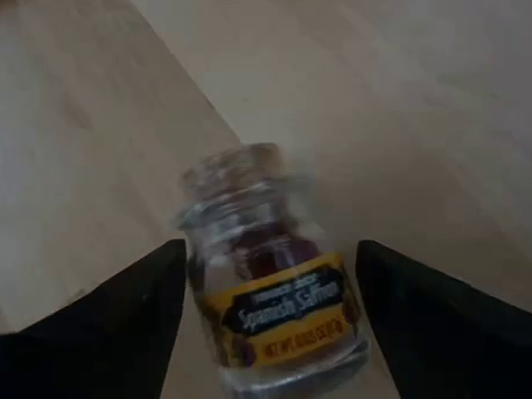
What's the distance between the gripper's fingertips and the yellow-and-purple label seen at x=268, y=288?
About 1.1 in
